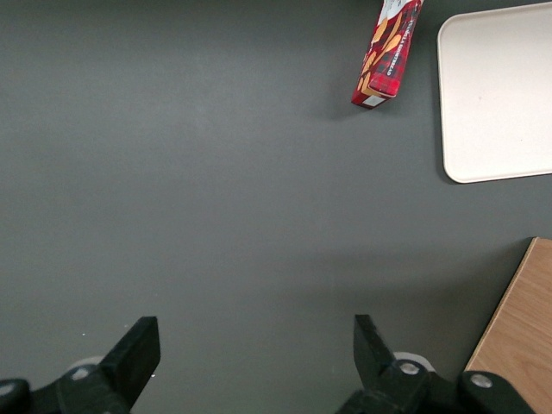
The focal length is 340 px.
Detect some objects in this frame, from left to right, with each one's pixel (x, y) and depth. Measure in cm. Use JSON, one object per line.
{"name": "red snack box", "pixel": [385, 60], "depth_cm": 44.6}
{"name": "white rectangular tray", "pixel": [495, 66], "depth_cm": 53.8}
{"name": "brown wooden board", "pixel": [516, 346], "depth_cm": 51.7}

